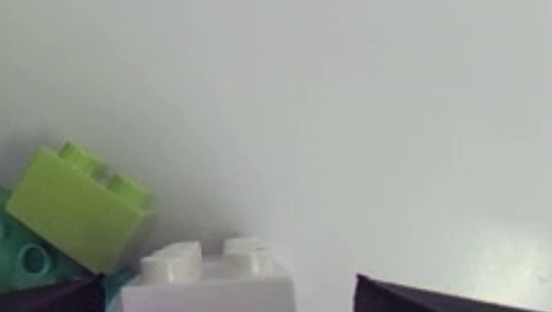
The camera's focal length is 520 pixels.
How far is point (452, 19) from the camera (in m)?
0.160
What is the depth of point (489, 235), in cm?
15.3
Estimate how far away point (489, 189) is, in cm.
15.4
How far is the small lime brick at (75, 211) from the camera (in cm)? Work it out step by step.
Actual span ~ 2.3 cm
Endpoints: (54, 245), (105, 166)
Apparent span = sqrt((105 - 54)**2 + (245 - 166)**2) = 94 px
Depth = focal length * actual span / apparent span = 520 * 2.3 / 94 = 12.7 cm
